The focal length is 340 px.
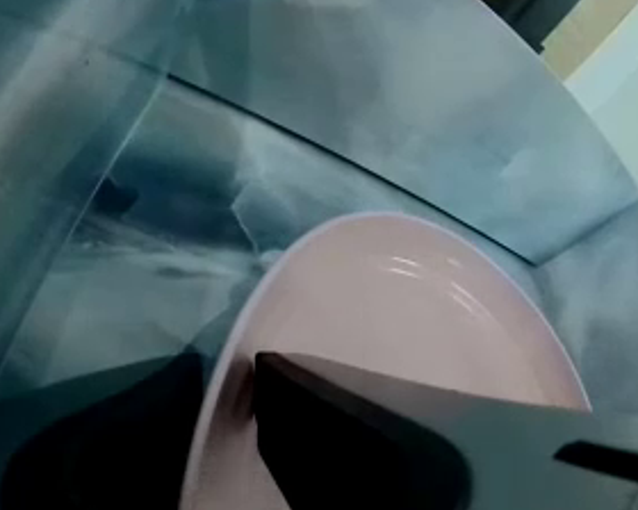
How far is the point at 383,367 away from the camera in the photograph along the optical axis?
0.523ft

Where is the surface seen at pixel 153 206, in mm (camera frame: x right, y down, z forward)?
(-67, -19, 129)

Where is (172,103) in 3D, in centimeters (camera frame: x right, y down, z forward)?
(-7.9, -8.4, 16.6)

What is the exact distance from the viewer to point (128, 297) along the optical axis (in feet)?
0.350

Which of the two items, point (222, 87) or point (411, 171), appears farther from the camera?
point (411, 171)

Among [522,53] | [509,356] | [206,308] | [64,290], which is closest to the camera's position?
[64,290]

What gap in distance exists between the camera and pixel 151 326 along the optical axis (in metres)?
0.108

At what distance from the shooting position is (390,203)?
9.79 inches

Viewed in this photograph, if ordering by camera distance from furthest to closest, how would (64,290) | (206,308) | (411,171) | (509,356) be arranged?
(411,171)
(509,356)
(206,308)
(64,290)

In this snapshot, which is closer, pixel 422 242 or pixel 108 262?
pixel 108 262

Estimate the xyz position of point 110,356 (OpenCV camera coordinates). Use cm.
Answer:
(-6.3, 3.5, 9.5)

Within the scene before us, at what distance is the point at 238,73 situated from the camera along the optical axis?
0.175 meters

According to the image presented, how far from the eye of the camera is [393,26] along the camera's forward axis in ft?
0.523

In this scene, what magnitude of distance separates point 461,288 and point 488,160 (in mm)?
102

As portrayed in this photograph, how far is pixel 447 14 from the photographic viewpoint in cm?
15.5

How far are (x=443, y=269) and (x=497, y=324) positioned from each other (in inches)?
2.15

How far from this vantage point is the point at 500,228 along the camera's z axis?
303 mm

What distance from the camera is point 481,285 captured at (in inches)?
7.85

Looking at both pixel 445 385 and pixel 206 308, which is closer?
pixel 206 308

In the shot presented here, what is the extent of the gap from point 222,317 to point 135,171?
2.89 inches

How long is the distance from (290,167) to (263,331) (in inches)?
4.44

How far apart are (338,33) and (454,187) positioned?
148 mm

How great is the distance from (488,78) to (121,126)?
20.3 centimetres
